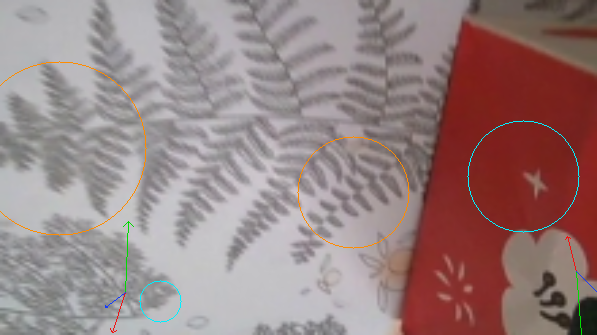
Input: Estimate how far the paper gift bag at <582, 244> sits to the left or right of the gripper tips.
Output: 7.3 cm right
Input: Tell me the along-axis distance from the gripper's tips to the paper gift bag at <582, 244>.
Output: 4.3 cm
